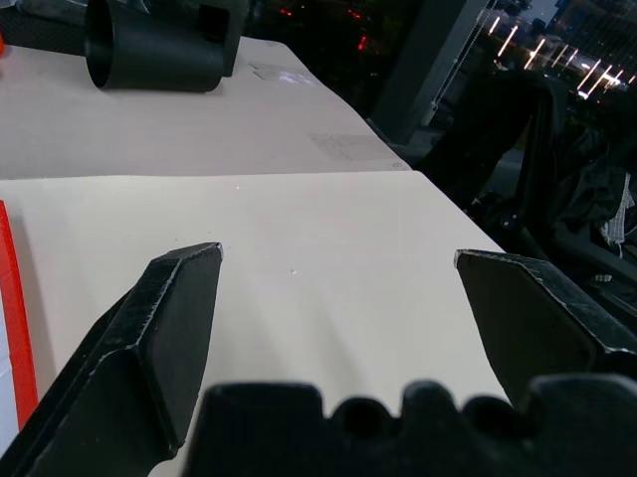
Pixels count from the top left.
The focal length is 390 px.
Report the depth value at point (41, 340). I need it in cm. approx. 16.3 centimetres
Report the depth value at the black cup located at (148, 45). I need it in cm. approx. 34.3 centimetres
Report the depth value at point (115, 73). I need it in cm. approx. 33.2 centimetres
